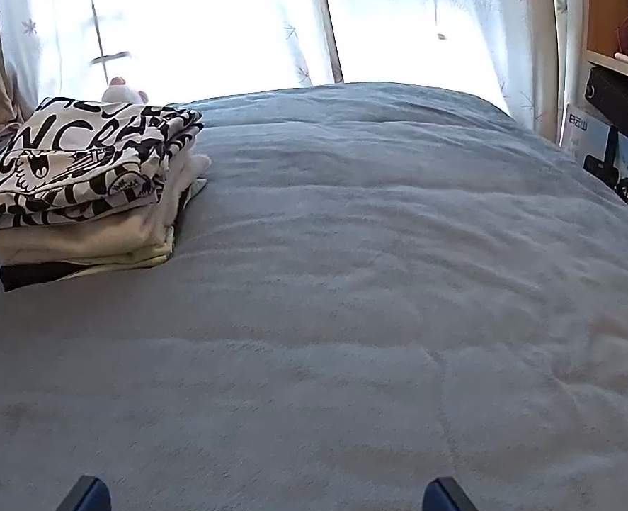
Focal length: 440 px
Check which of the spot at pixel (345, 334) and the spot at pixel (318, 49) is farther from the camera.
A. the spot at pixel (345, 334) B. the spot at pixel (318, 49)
B. the spot at pixel (318, 49)
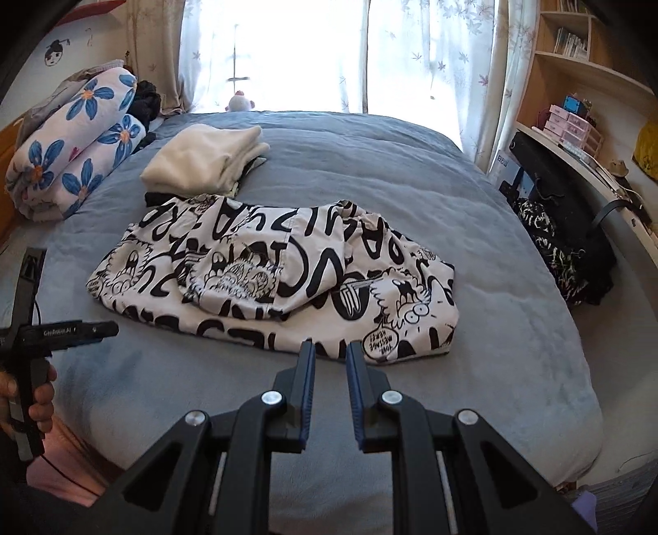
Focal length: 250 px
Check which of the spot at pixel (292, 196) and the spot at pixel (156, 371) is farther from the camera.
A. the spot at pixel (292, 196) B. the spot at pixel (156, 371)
A. the spot at pixel (292, 196)
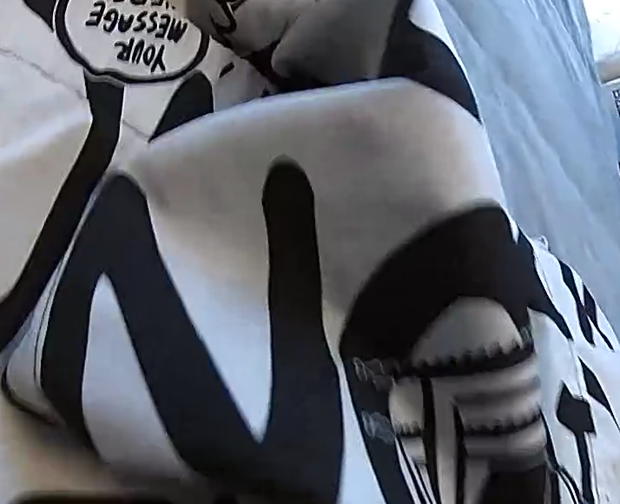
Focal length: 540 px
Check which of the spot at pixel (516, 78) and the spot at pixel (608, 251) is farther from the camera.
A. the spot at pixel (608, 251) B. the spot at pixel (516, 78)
A. the spot at pixel (608, 251)
